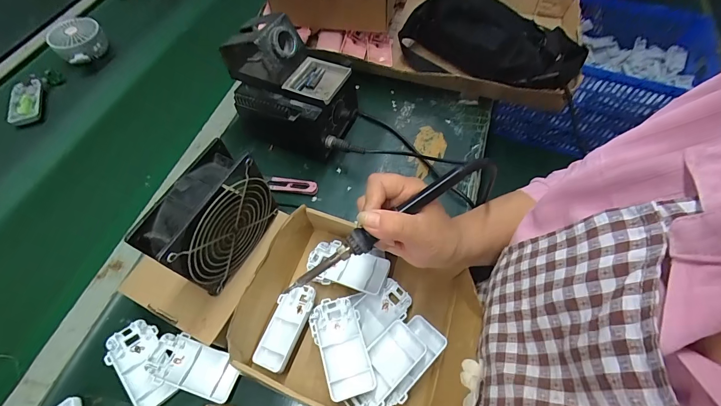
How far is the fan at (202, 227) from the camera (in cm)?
34.2
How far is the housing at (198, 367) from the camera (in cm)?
37.1
